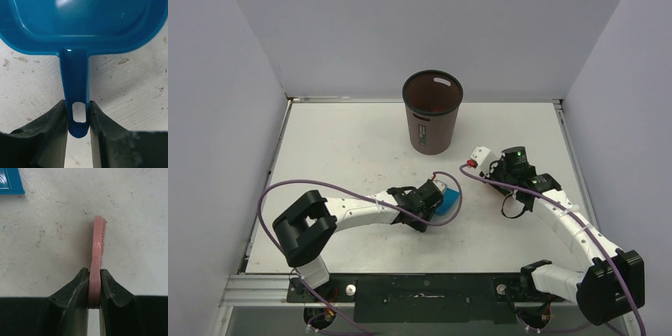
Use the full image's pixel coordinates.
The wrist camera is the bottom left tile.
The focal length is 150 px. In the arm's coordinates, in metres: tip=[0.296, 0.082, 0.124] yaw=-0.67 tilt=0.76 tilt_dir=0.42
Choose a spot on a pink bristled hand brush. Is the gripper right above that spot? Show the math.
Pink bristled hand brush: at (98, 238)
Spot straight below the gripper: (66, 248)
Offset right in the image ≈ 0.015 m
Offset up in the image ≈ 0.029 m
Image right, in the arm's axes = (cos(yaw), sin(yaw)) = (cos(-0.67), sin(-0.67)) = (0.784, -0.621)
Image up, in the arm's axes = (-sin(yaw), cos(yaw)) = (0.621, 0.784)
Move = offset right * image right + offset up * image up = 0.015 * (0.784, -0.621) + 0.029 * (0.621, 0.784) = (0.030, 0.013) m
New position = tip + move = (0.296, 0.082) + (0.030, 0.013) = (0.326, 0.095) m
Distance to move = sqrt(0.030^2 + 0.013^2) = 0.033 m
Lined up (within 0.02 m)? 0.033 >= 0.02, so no
